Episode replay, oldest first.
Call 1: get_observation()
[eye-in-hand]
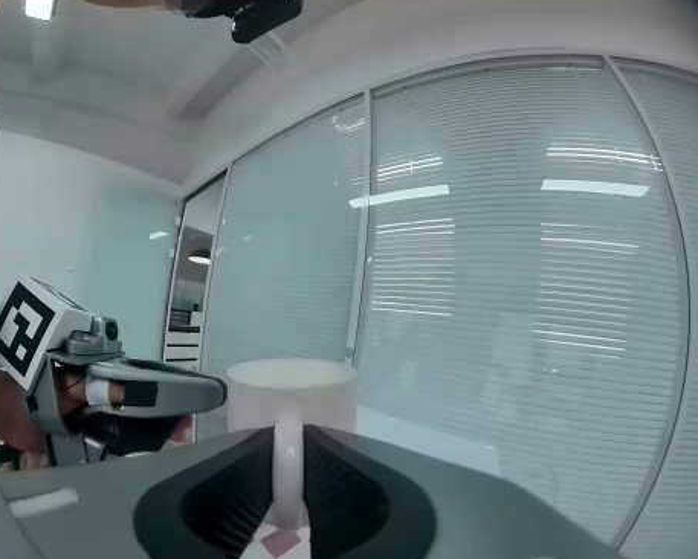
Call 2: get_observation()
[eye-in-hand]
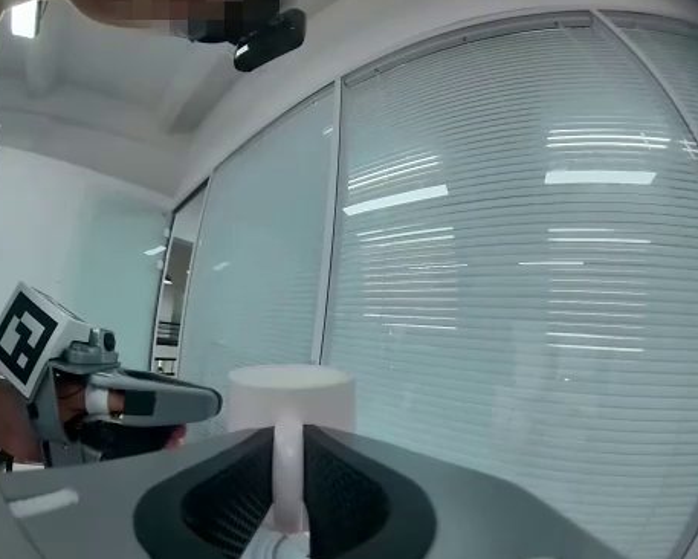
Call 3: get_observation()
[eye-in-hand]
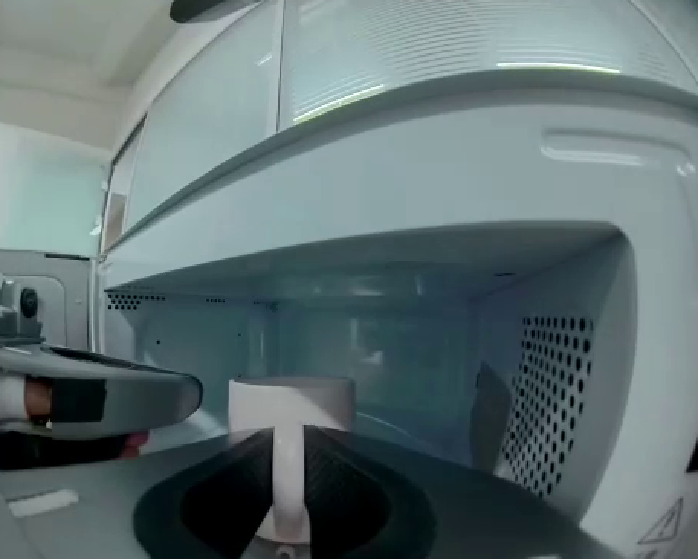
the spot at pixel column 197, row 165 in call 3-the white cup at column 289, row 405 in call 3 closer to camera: white cup at column 289, row 405 in call 3
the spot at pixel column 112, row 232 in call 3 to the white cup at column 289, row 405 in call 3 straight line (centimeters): 281.4
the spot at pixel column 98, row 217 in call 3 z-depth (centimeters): 149.6
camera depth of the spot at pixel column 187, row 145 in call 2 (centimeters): 256.0
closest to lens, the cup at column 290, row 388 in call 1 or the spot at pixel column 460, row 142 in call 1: cup at column 290, row 388 in call 1
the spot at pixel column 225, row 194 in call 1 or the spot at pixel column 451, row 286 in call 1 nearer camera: spot at pixel column 451, row 286 in call 1
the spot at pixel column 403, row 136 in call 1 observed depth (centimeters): 100.2
